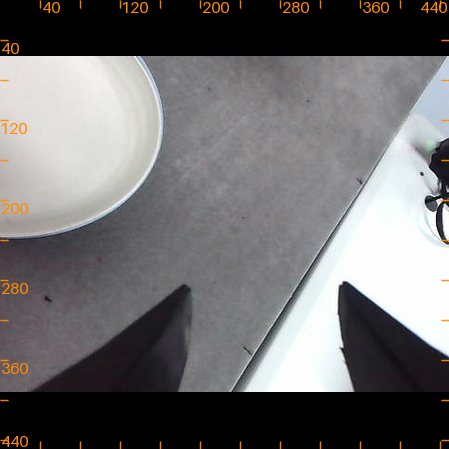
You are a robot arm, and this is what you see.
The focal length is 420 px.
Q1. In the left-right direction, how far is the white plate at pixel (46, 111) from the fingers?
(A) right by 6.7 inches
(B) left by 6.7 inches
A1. (B) left by 6.7 inches

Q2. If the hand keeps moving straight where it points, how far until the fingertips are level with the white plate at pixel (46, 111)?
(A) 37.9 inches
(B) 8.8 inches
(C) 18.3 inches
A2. (B) 8.8 inches

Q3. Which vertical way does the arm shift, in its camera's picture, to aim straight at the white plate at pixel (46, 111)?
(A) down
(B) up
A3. (B) up

